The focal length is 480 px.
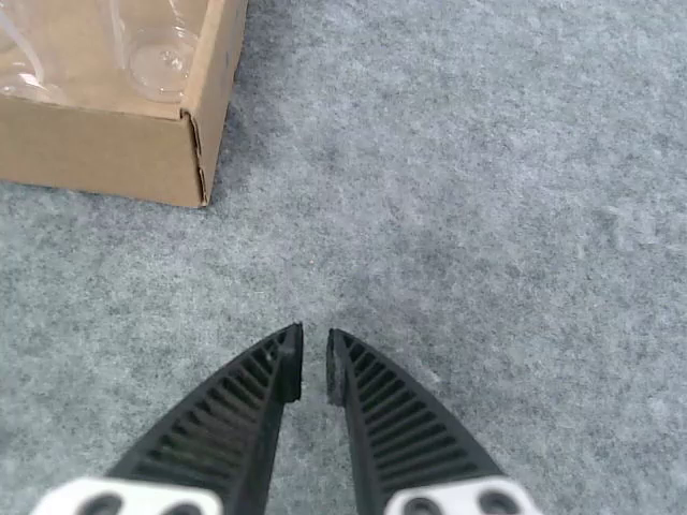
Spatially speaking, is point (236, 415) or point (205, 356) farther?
point (205, 356)

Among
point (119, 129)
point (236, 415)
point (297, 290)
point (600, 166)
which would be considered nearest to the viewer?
point (236, 415)

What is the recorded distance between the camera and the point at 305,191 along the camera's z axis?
19.4 centimetres

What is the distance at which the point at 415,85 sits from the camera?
0.733 feet

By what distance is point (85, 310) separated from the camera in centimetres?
16.3

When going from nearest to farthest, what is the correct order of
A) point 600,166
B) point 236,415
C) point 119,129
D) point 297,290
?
point 236,415 → point 119,129 → point 297,290 → point 600,166

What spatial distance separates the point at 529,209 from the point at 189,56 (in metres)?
0.15

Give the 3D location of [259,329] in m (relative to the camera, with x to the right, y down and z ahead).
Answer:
(-0.033, 0.025, 0.171)

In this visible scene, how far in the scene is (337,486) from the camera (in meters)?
0.16

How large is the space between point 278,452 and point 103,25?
0.17 m

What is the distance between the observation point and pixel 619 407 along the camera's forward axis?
18.5 cm

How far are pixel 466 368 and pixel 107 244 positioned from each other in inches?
5.40

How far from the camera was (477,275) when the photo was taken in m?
0.19

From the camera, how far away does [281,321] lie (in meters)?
0.17

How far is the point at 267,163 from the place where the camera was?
0.641 feet

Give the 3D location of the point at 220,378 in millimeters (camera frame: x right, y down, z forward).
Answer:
(-29, 26, 106)

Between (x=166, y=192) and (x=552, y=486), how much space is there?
16.8 cm

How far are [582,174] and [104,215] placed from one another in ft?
0.66

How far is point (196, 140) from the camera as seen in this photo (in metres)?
0.14

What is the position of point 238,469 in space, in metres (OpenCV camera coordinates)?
(-0.019, 0.036, 0.082)

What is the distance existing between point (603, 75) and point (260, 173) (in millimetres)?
183

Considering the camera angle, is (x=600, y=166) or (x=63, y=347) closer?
(x=63, y=347)

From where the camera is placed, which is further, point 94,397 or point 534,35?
point 534,35
